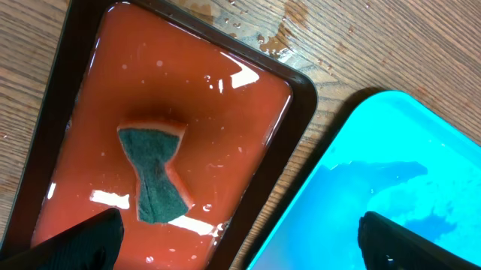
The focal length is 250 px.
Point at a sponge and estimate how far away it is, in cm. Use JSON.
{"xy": [151, 138], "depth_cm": 19.3}
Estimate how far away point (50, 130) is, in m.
0.182
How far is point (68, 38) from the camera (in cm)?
15.9
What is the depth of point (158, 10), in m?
0.187
